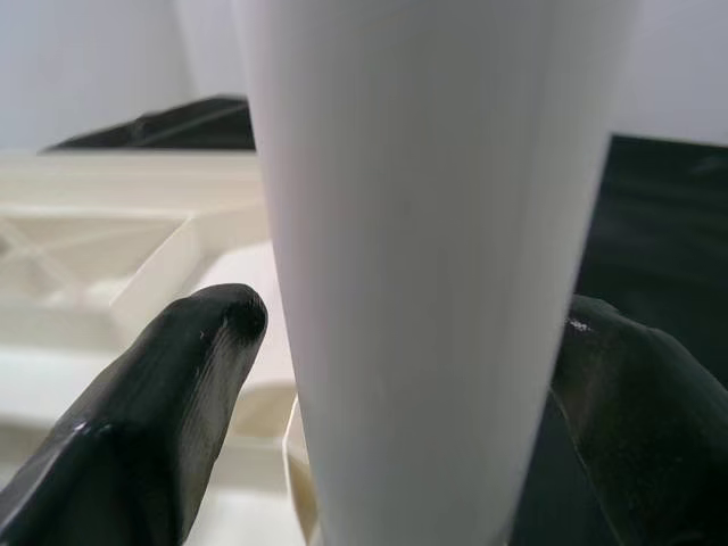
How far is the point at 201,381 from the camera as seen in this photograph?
2.62 inches

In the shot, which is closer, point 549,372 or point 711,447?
point 711,447

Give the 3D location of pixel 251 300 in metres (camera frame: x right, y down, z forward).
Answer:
(-0.022, 0.007, 0.090)

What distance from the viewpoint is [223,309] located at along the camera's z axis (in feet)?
0.259

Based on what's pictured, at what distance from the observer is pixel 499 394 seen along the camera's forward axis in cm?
7.0

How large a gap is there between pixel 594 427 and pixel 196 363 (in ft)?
0.206

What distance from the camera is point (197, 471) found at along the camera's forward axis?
6.6 centimetres

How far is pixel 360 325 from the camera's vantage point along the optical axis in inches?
2.43

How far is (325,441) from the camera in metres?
0.077

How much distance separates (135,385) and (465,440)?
0.048 m

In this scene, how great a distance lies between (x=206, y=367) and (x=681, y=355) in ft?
0.235

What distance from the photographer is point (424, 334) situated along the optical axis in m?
0.061

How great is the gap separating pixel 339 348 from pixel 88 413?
33 millimetres

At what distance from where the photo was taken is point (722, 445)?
0.056 m

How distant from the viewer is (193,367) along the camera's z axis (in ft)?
0.216

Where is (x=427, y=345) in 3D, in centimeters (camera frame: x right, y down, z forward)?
(0.9, 1.1, 6.1)

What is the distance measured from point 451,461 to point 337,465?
1.9 centimetres

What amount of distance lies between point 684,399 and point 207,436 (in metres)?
0.068

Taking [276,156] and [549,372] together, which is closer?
[276,156]

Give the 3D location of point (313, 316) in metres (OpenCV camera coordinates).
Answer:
(-0.007, 0.007, 0.065)
